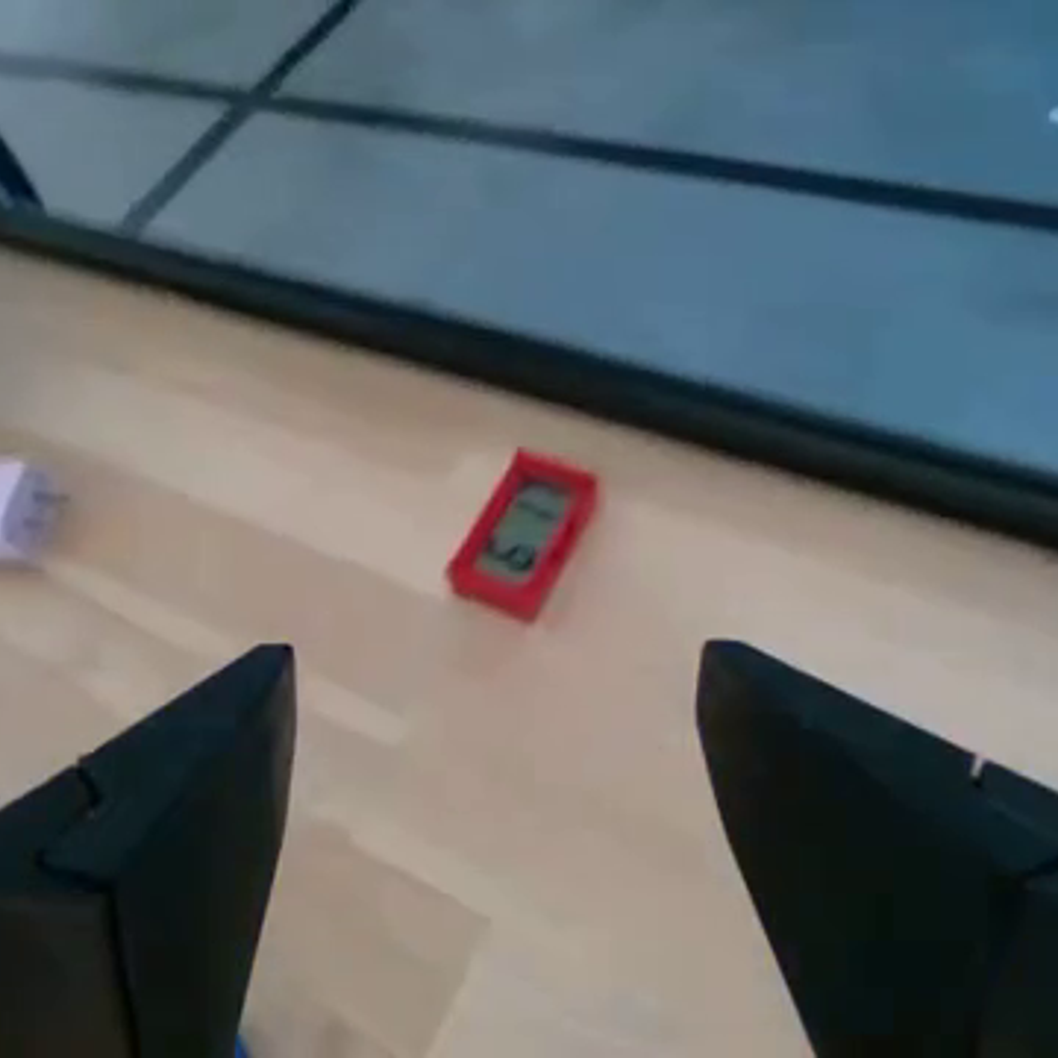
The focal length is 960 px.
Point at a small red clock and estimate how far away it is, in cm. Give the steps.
Location: (512, 556)
Edges: (482, 511), (567, 557)
Size in pixels = sqrt((567 - 482)^2 + (557 - 511)^2) = 97 px
Physical size ≈ 3.6 cm
Depth = focal length * physical size / size in pixels = 960 * 3.6 / 97 = 35.6 cm
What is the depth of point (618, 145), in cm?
184.5
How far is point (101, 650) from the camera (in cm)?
37.7
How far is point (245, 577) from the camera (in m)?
0.38
